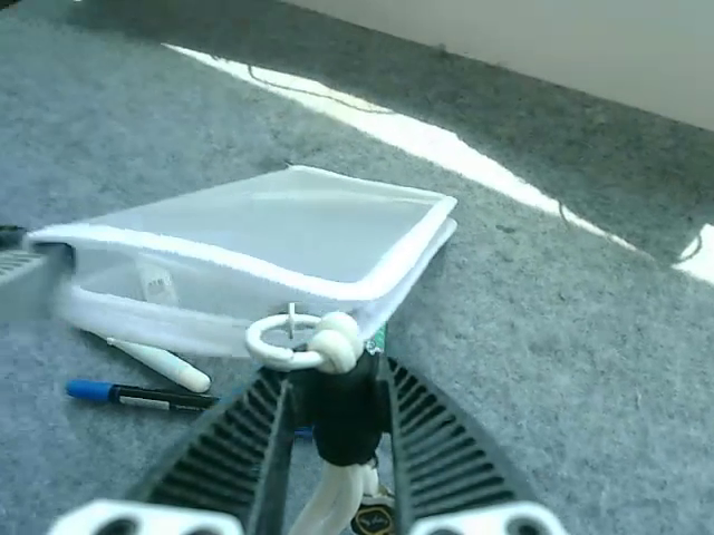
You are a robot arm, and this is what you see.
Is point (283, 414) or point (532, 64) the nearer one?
point (283, 414)
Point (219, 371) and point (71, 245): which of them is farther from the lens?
point (219, 371)
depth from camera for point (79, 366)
11.7 inches
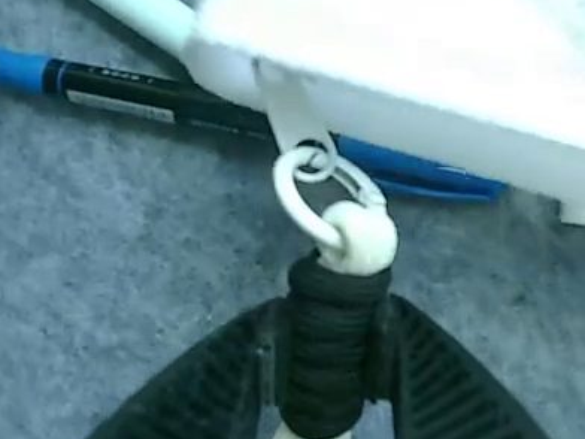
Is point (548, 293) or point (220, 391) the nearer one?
point (220, 391)
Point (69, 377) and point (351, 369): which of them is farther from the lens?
point (69, 377)
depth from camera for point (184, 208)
7.1 inches
